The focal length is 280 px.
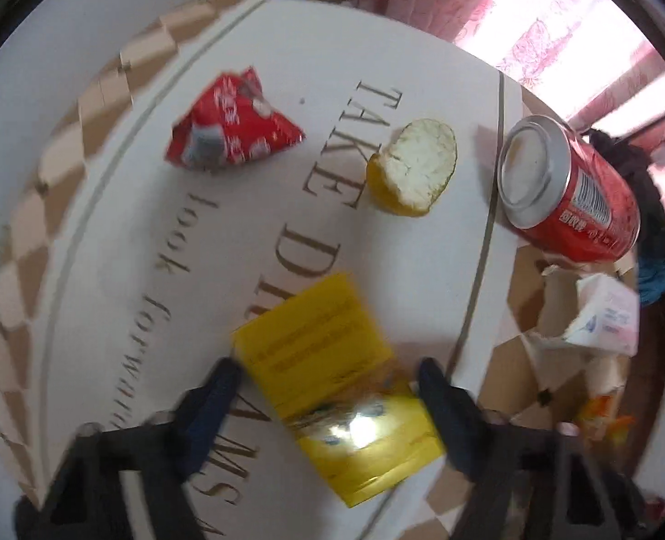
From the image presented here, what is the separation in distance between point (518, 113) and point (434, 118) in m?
0.07

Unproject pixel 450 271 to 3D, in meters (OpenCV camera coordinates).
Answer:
(0.048, 0.000, 0.108)

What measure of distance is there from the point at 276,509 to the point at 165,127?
0.610 feet

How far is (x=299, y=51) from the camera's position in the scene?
4.90 inches

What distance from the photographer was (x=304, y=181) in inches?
4.31

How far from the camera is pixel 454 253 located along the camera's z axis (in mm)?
109

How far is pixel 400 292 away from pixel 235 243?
0.07m

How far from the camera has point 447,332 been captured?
105 mm

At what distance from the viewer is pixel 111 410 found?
8.6cm

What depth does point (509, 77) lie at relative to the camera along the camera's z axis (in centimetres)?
14.2

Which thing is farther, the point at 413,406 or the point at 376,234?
the point at 376,234

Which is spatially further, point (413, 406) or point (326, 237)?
point (326, 237)

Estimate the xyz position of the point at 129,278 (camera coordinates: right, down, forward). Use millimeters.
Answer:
(-85, 3, 96)

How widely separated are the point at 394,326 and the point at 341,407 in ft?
0.12

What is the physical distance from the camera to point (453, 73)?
133mm

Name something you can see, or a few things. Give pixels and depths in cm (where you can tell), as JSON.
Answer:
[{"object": "white tablecloth", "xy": [109, 231], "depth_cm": 9.9}, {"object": "torn white-pink carton", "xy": [599, 318]}, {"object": "red crumpled wrapper", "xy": [233, 126]}, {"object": "red soda can", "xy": [567, 185]}, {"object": "yellow box", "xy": [334, 382]}]

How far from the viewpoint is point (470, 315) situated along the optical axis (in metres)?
0.11
